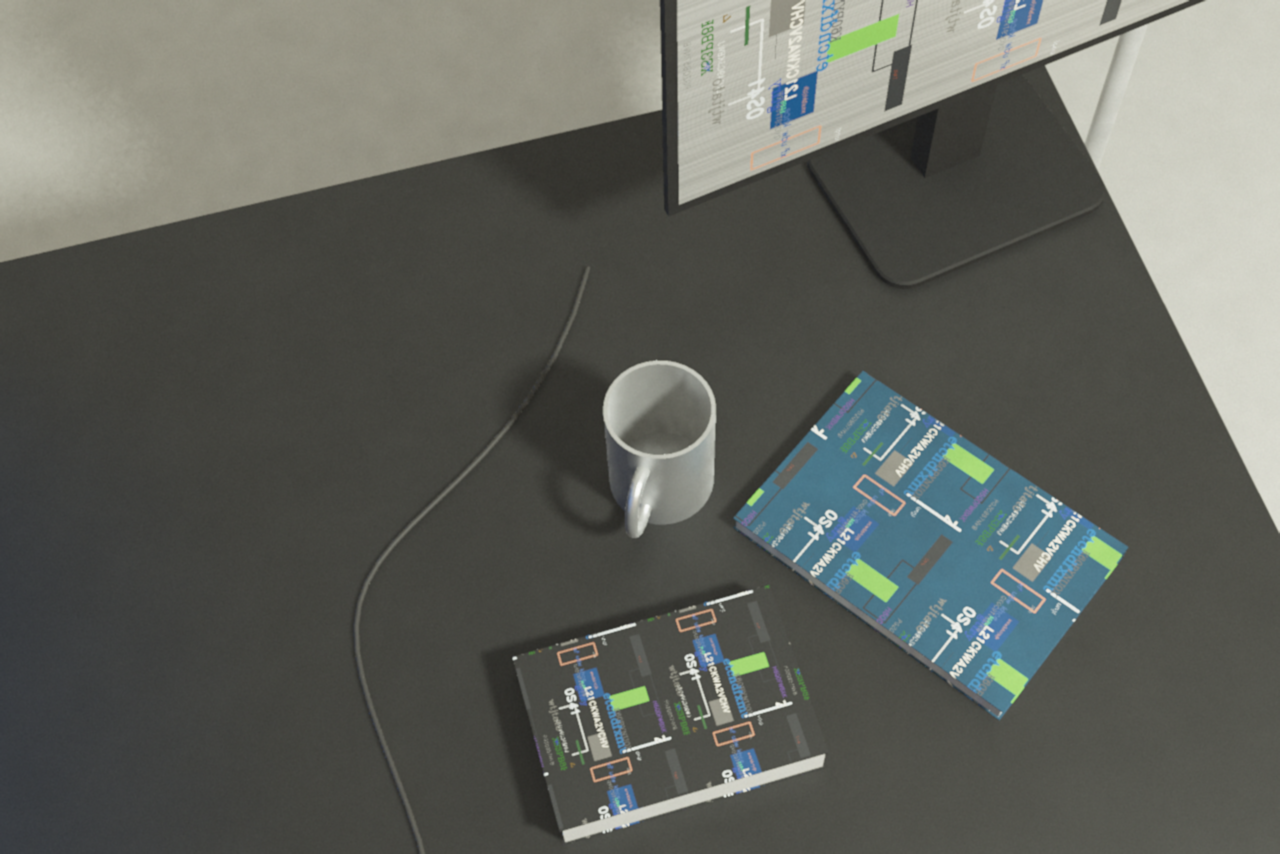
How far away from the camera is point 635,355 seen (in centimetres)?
141.4

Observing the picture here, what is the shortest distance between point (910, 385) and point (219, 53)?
4.987ft

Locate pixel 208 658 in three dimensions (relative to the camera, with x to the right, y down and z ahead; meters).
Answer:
(-0.326, 0.175, 1.295)

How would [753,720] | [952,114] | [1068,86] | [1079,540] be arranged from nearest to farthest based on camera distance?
[753,720]
[1079,540]
[952,114]
[1068,86]

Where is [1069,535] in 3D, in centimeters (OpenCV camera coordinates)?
(32.8, 8.3, 130.7)

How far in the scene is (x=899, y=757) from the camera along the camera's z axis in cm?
124.5

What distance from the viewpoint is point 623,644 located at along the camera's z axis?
1254 millimetres

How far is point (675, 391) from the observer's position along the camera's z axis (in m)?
1.312

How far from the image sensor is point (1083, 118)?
2.447 meters

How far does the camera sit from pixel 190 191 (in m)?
2.424

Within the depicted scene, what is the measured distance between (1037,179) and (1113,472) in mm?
281

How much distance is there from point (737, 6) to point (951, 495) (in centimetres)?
41.5

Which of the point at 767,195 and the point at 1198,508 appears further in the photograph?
the point at 767,195

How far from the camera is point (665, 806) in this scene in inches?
47.85

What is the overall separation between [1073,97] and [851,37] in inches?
51.95

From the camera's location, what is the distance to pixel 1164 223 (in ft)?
7.730

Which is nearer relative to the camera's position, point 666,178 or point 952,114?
point 666,178

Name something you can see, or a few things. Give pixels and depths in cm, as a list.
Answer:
- book (669,713): 122.8 cm
